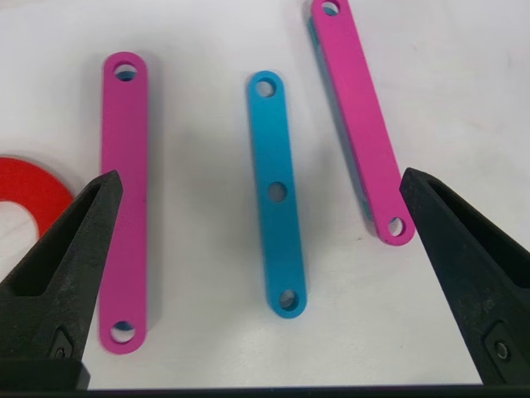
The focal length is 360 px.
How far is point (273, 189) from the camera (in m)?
0.17
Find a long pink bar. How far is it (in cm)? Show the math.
Pixel: (122, 287)
Endpoints: (122, 353), (124, 52)
Apparent span = sqrt((124 - 122)^2 + (353 - 52)^2) = 301 px
Actual span ≈ 13.1 cm
Depth = focal length * actual span / apparent span = 360 * 13.1 / 301 = 15.7 cm
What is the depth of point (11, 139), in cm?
15.9
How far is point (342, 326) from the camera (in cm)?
17.5
